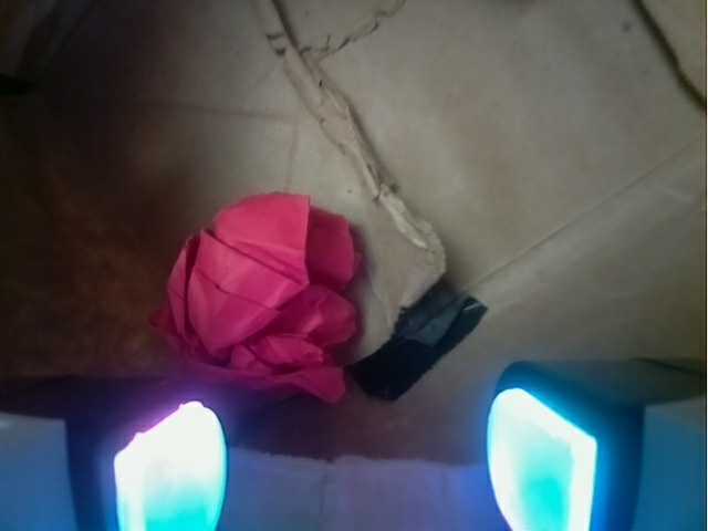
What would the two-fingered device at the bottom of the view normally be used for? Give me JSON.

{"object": "gripper", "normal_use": "grasping, holding and moving objects"}

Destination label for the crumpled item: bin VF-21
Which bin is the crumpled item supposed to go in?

It should go in bin VF-21.

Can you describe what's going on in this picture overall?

A crumpled pinkish-red piece, apparently paper, rests on a worn, creased beige-brown surface next to a small strip of black material. A ragged, pale ridge runs down the surface toward the black strip. Two gripper fingers with bright bluish glowing tips reach in from the bottom corners.

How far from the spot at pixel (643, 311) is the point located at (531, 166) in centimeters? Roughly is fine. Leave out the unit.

7

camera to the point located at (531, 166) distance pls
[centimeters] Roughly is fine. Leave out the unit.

13

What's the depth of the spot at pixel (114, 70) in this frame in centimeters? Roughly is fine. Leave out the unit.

14

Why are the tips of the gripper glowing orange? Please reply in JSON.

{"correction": "The gripper tips are not glowing orange; they glow a bright cyan-blue, with a hint of purple on the left one."}

